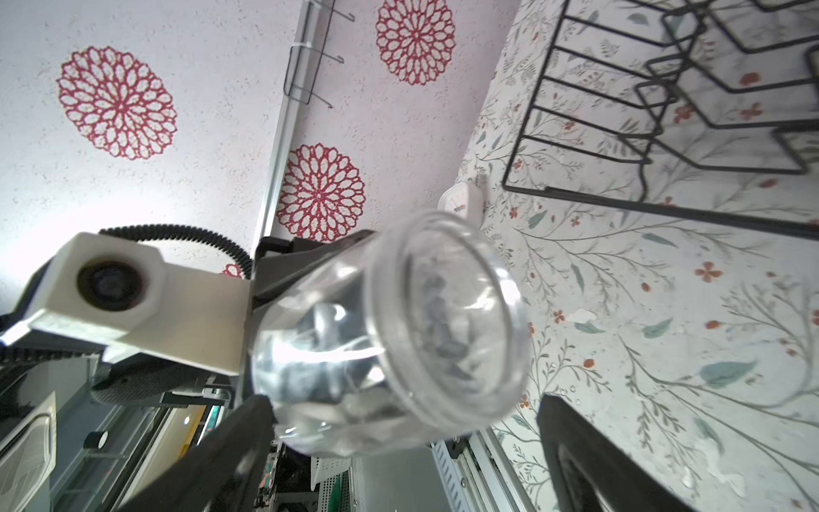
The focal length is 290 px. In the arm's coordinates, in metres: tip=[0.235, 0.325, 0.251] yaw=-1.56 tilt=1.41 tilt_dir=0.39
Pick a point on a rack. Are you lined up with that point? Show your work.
Rack: pixel (695, 18)
Spot straight below the gripper: (776, 459)
Error right in the image: about 0.137 m, ignoring height (the point only appears left of the landing spot because of the viewpoint)
Error up in the image: about 0.300 m
Image right, in the arm's axes = (cos(yaw), sin(yaw)) = (cos(-1.56), sin(-1.56)) = (0.011, -1.000)
Image up, in the arm's axes = (-sin(yaw), cos(yaw)) = (1.000, 0.011)
Move = error right * image right + error up * image up = 0.137 * (0.011, -1.000) + 0.300 * (1.000, 0.011) = (0.302, -0.134) m
Goal = tip + move = (0.235, 0.325) + (0.302, -0.134) = (0.537, 0.191) m
Length of the move = sqrt(0.302^2 + (-0.134)^2) = 0.330 m
Lined up (within 0.02 m)? 0.330 >= 0.02, so no
